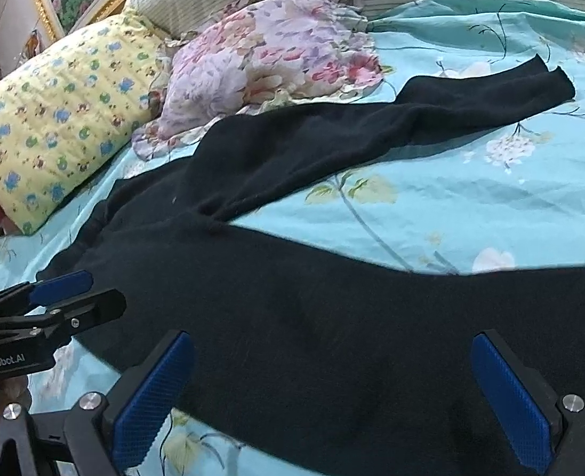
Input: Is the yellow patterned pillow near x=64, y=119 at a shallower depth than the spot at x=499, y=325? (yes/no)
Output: no
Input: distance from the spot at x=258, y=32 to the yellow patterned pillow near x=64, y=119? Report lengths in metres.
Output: ~0.421 metres
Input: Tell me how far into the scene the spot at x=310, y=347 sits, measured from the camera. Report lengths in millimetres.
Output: ~178 millimetres
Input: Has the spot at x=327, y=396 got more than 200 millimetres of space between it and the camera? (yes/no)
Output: no
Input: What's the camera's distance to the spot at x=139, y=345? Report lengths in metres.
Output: ~0.235 metres
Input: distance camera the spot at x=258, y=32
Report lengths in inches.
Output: ~18.3 inches
